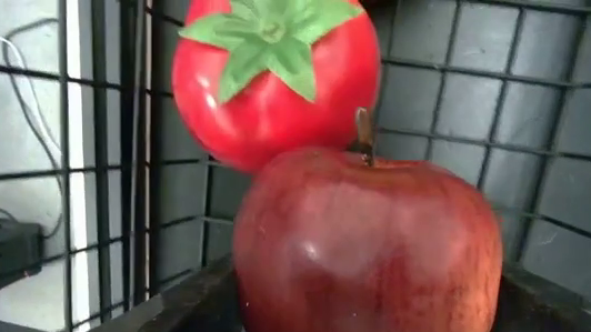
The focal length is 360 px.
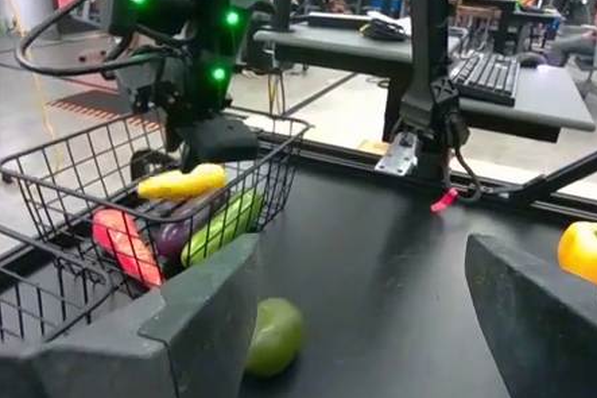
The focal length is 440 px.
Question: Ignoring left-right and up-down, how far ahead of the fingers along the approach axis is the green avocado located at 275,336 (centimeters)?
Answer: 19.2 cm.

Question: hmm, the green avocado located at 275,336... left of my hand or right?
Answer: Left.

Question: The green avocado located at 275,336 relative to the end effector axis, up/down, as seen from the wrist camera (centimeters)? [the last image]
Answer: 18.9 cm down.

